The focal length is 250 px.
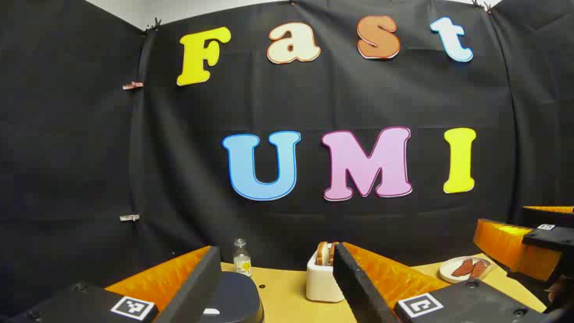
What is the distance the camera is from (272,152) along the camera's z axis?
1.022m

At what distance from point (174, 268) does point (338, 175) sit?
894 mm

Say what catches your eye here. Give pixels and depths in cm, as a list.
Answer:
- small bottle [241, 256]: 86.1 cm
- plate [449, 269]: 69.6 cm
- rice cooker [232, 315]: 37.6 cm
- tan table [290, 317]: 59.9 cm
- chopstick holder [323, 282]: 65.4 cm

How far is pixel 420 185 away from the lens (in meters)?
0.897

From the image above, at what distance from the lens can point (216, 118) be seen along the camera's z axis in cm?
107.4

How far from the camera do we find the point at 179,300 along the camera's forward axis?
8.3cm

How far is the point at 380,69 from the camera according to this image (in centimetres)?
92.5

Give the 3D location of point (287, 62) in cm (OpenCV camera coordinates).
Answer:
(0.5, -48.3, 101.0)

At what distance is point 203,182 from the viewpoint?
1.081 meters

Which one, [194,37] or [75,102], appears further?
[194,37]

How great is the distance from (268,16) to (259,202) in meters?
0.988

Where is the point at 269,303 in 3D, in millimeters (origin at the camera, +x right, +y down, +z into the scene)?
(-53, 524, 687)

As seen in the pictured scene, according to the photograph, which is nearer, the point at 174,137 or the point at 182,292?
the point at 182,292

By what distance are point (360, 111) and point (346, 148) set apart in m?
0.177

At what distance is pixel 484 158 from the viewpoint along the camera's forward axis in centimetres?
81.9

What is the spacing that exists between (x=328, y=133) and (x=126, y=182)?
0.965 meters

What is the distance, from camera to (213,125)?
1076 millimetres

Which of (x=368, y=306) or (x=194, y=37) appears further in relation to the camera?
(x=194, y=37)
